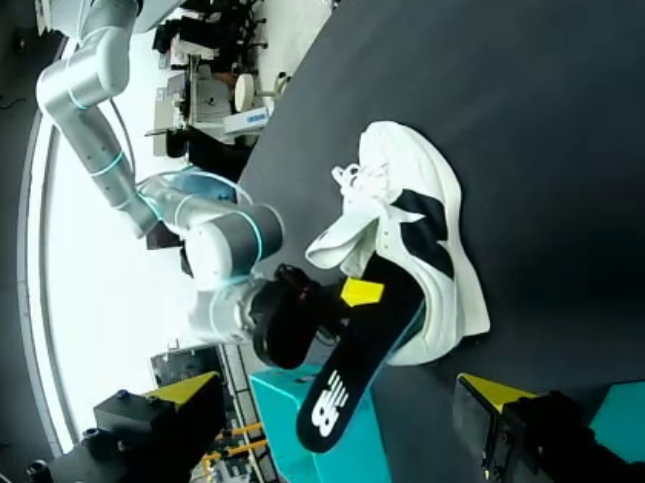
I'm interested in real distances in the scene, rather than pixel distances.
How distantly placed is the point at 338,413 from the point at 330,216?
0.398m

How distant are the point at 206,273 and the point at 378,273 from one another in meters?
0.289

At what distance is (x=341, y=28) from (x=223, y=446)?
2.913 meters

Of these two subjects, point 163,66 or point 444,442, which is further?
point 163,66

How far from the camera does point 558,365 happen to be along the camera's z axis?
0.769 ft

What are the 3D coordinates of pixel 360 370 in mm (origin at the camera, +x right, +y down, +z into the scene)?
(33, 114, 271)

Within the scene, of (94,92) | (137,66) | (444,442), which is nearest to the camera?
(444,442)

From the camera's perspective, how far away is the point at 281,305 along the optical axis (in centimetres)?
36.9

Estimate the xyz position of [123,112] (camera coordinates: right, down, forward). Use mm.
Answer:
(-2435, -1594, 3196)

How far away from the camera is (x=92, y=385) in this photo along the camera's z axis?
93.03 inches

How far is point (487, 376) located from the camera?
315mm

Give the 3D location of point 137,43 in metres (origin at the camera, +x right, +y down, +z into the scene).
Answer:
(-2.685, -2.869, 3.459)

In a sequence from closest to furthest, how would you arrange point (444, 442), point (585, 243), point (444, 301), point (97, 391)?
point (585, 243), point (444, 301), point (444, 442), point (97, 391)

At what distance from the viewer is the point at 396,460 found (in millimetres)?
477

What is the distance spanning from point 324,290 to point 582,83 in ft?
1.153

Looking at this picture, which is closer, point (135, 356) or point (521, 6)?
point (521, 6)

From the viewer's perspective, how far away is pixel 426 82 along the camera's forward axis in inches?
13.92

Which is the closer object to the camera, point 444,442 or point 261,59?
point 444,442

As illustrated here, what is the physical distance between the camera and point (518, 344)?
10.95 inches

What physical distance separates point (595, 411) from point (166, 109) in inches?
167.25

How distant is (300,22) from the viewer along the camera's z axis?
227.0cm

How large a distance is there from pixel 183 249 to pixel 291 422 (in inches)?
94.07

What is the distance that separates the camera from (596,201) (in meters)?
0.198
